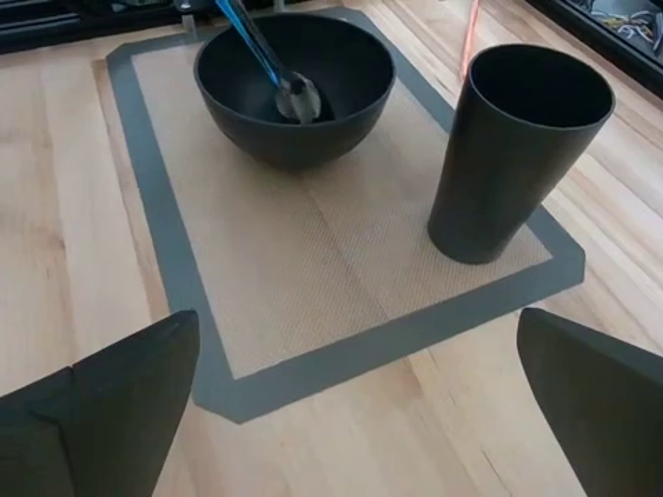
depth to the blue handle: 358 millimeters
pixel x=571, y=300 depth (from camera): 315 millimeters
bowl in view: 1
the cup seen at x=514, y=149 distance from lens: 234 millimeters
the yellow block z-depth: yellow block not found
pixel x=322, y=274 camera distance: 315 millimeters
